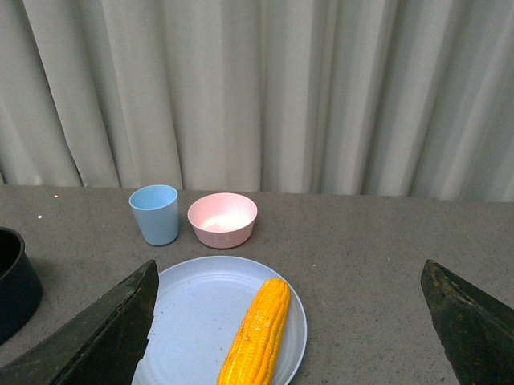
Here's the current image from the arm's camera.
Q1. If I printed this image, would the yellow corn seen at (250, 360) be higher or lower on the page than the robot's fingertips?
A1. Lower

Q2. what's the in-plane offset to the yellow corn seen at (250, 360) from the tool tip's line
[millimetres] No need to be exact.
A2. Left: 15 millimeters and down: 230 millimeters

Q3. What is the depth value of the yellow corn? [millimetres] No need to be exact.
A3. Around 316 millimeters

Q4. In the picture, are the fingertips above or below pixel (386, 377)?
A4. Above

